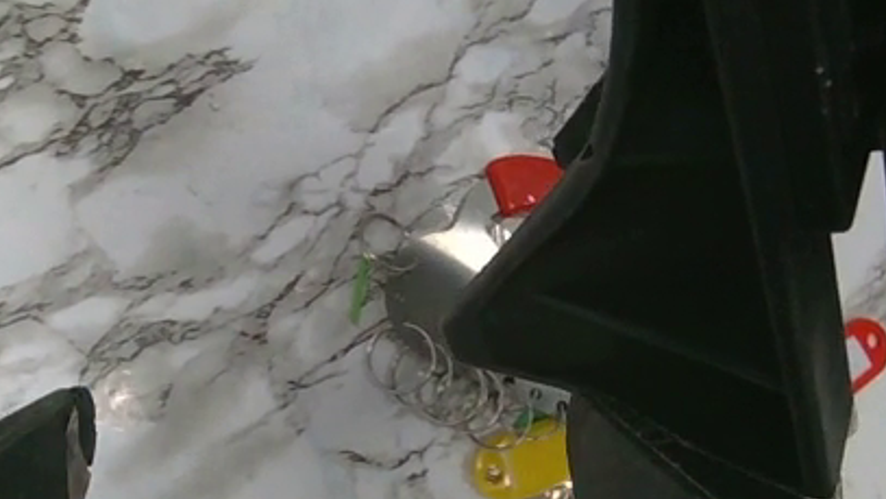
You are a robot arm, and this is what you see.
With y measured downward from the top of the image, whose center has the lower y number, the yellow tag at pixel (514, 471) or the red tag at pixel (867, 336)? the red tag
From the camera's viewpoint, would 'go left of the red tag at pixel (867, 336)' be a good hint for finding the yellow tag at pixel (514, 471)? yes
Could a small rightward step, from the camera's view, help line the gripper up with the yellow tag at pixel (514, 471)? yes
